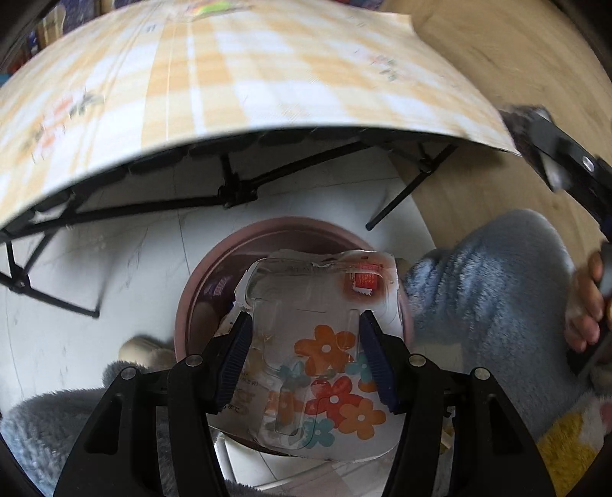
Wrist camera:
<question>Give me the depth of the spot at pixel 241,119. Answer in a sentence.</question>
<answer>The camera depth at the spot at pixel 241,119 is 9.1 cm.</answer>
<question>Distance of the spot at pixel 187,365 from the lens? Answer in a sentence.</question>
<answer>The range from the camera to the spot at pixel 187,365 is 6.7 cm.</answer>
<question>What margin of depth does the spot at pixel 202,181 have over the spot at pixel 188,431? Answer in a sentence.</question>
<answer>The depth of the spot at pixel 202,181 exceeds that of the spot at pixel 188,431 by 54.9 cm.</answer>
